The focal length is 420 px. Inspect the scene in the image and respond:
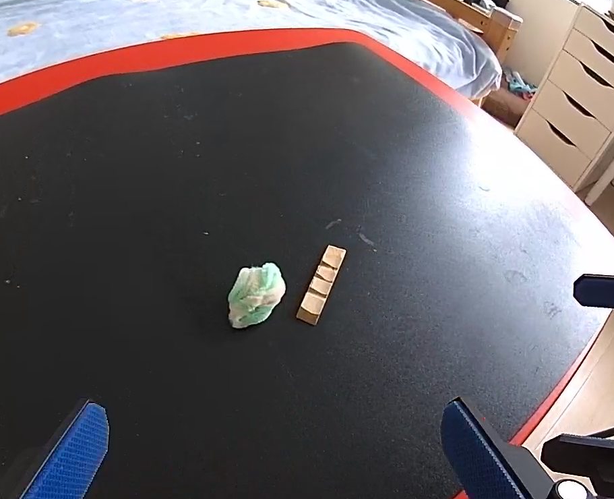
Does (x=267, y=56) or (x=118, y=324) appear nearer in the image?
(x=118, y=324)

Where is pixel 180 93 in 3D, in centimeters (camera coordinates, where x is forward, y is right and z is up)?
(35.7, -11.5, 14.8)

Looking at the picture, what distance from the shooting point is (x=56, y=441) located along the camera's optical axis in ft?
0.252

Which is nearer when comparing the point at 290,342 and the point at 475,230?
the point at 290,342

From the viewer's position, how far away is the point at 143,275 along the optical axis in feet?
0.734

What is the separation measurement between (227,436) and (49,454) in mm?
115

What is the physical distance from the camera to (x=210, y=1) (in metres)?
0.757

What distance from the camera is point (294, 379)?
0.203 meters

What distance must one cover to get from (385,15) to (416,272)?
0.876m

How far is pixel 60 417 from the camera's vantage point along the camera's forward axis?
0.161m

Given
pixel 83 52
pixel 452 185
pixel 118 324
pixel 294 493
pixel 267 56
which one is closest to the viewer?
pixel 294 493

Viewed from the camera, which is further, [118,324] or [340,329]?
[340,329]

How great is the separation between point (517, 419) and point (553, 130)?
1561mm

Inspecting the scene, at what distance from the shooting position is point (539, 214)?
0.355 metres

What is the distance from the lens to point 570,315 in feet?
0.915

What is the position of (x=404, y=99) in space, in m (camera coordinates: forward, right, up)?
(0.438, 0.110, 0.170)

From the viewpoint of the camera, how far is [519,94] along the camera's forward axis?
1742 millimetres

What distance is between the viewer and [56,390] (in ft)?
0.554

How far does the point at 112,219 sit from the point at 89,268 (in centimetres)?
4.0

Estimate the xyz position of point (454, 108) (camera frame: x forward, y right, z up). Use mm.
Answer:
(457, 177, 170)

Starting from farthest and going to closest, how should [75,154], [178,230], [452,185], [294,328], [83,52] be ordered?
[83,52]
[452,185]
[75,154]
[178,230]
[294,328]

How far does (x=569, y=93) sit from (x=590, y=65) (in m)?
0.153

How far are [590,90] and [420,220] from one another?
1411 mm
